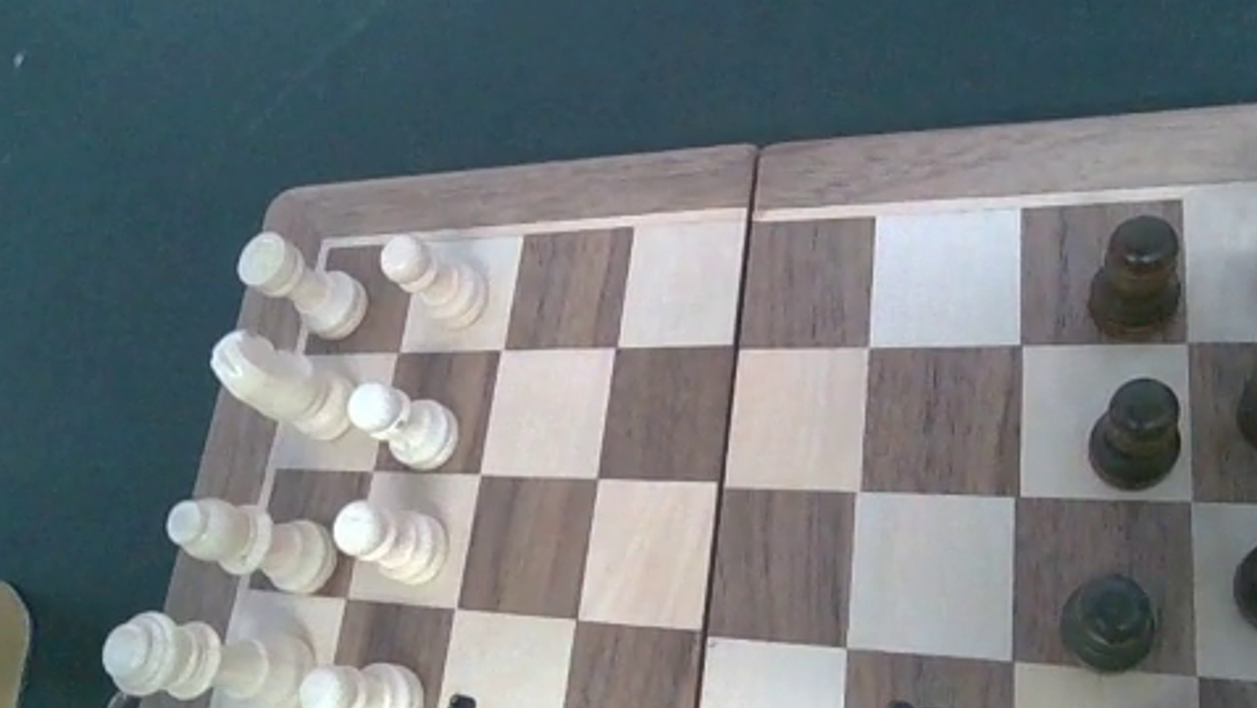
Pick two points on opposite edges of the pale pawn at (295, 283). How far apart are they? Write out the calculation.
Actual span ≈ 3.3 cm
Edge pixels: (242, 252), (360, 320)
Span in the image = √((360 − 242)² + (320 − 252)²) = 136 px
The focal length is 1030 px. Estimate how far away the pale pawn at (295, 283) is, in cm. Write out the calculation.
Depth = focal length × actual span ÷ span in the image = 1030 × 3.3 ÷ 136 = 25.0 cm
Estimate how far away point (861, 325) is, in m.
0.21
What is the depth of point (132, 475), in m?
0.31
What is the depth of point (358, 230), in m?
0.27
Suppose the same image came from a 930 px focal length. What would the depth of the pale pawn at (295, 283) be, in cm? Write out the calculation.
Depth = focal length × actual span ÷ span in the image = 930 × 3.3 ÷ 136 = 22.6 cm
